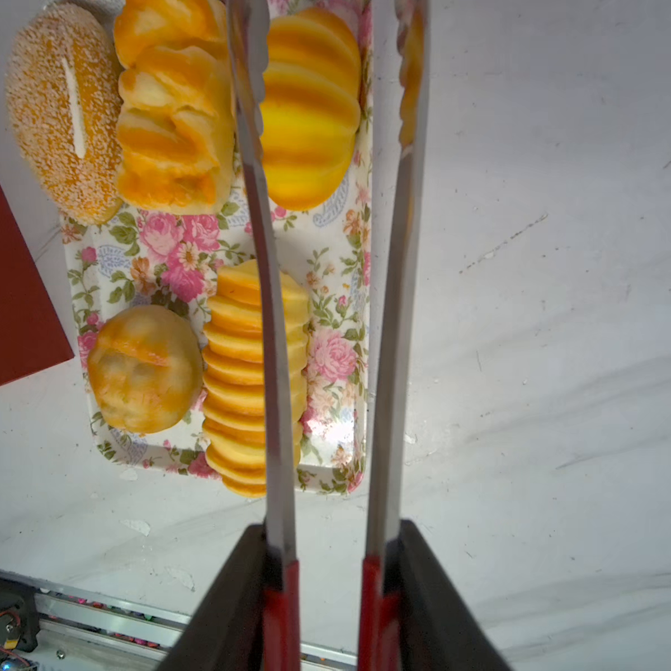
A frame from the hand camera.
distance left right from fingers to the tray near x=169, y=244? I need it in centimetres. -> left by 11.1 centimetres
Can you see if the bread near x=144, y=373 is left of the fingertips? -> yes
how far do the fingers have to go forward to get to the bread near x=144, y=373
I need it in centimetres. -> about 13.6 centimetres
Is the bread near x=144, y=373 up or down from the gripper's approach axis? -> down
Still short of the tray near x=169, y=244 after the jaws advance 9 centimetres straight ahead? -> yes
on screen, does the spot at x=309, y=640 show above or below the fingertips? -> below
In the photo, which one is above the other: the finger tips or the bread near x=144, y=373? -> the bread near x=144, y=373
